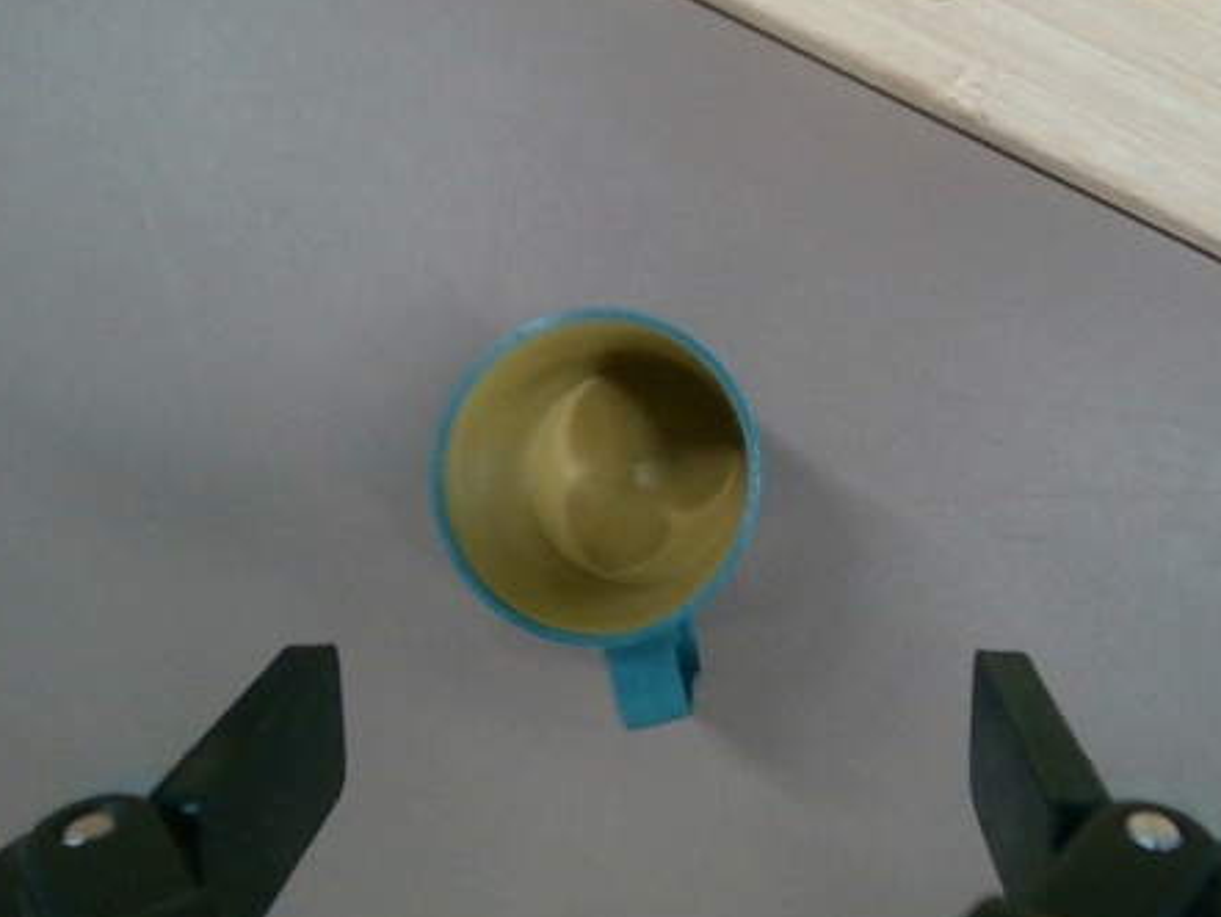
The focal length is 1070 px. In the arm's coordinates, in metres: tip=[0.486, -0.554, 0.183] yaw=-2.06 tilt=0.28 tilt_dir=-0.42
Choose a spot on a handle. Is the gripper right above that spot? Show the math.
Handle: pixel (656, 667)
Where the gripper would land: (707, 608)
Offset right in the picture ~ -0.010 m
Offset up in the picture ~ -0.007 m
Picture right, in the arm's axes = (cos(yaw), sin(yaw)) = (cos(-2.06), sin(-2.06)) = (-0.470, -0.883)
Picture up, in the arm's axes = (-sin(yaw), cos(yaw)) = (0.883, -0.470)
Move = offset right * picture right + offset up * picture up = -0.010 * (-0.470, -0.883) + (-0.007) * (0.883, -0.470) = (-0.001, 0.012) m
Target = tip + move = (0.486, -0.554) + (-0.001, 0.012) = (0.485, -0.542) m
Distance to move = sqrt((-0.001)**2 + 0.012**2) = 0.012 m
Lined up (within 0.02 m)? 0.012 < 0.02, so yes
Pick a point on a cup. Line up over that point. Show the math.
Cup: pixel (595, 459)
Where the gripper would land: (707, 608)
Offset right in the picture ~ -0.037 m
Offset up in the picture ~ 0.048 m
Picture right, in the arm's axes = (cos(yaw), sin(yaw)) = (cos(-2.06), sin(-2.06)) = (-0.470, -0.883)
Picture up, in the arm's axes = (-sin(yaw), cos(yaw)) = (0.883, -0.470)
Move = offset right * picture right + offset up * picture up = -0.037 * (-0.470, -0.883) + 0.048 * (0.883, -0.470) = (0.060, 0.010) m
Target = tip + move = (0.486, -0.554) + (0.060, 0.010) = (0.546, -0.544) m
Distance to move = sqrt(0.060**2 + 0.010**2) = 0.061 m
Lined up already (within 0.02 m)? 0.061 >= 0.02, so no
